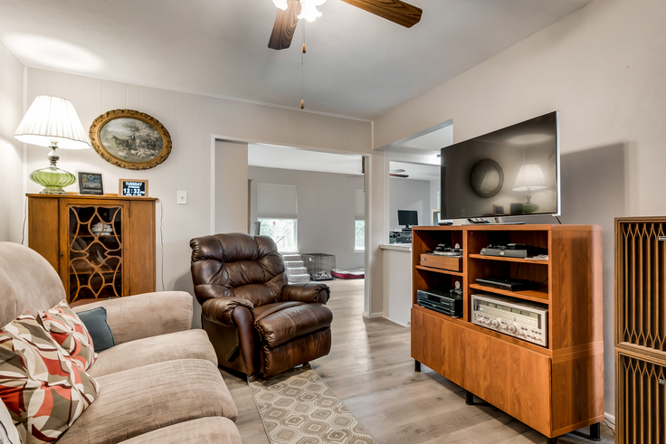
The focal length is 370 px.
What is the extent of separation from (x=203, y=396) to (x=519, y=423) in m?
1.66

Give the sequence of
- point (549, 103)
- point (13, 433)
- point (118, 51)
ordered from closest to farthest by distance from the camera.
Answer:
point (13, 433), point (549, 103), point (118, 51)

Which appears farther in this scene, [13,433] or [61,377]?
[61,377]

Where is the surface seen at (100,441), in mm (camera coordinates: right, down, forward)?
(-689, 663, 1193)

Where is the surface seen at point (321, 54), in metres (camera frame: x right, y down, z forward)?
(-0.07, -1.24, 2.79)

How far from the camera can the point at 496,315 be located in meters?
2.00

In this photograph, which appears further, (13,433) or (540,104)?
(540,104)

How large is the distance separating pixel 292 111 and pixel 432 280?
238 cm

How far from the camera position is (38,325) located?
144 centimetres

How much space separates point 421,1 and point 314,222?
6.53 meters

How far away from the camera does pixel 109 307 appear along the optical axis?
2223mm

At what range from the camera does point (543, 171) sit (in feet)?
6.34

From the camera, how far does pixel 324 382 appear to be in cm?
261

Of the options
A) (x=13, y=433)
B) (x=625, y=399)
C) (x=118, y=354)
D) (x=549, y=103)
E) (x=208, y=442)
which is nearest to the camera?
(x=13, y=433)

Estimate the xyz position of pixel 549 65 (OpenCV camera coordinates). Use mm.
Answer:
(1378, -989, 2248)

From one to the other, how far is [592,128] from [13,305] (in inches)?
111

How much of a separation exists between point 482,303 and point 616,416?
0.79 meters

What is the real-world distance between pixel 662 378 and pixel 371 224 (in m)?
3.18

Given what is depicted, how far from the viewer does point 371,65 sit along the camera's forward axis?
294 centimetres

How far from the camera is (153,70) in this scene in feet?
10.5

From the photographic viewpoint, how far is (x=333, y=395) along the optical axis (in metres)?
2.38

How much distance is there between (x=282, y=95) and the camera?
12.1ft

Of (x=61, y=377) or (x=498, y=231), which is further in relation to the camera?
(x=498, y=231)
